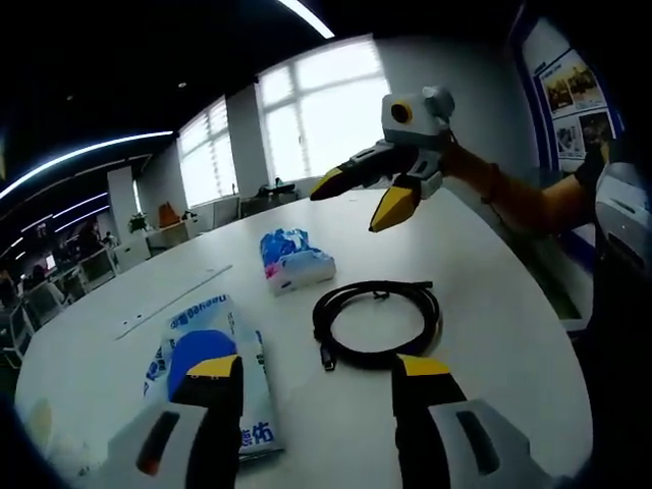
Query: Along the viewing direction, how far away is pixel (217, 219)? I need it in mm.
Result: 2305 mm.
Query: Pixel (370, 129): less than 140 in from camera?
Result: Yes.
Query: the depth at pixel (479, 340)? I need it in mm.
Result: 150 mm.
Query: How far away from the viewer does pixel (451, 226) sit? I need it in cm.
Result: 47.6 cm.
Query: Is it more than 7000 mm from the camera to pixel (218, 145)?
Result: No.
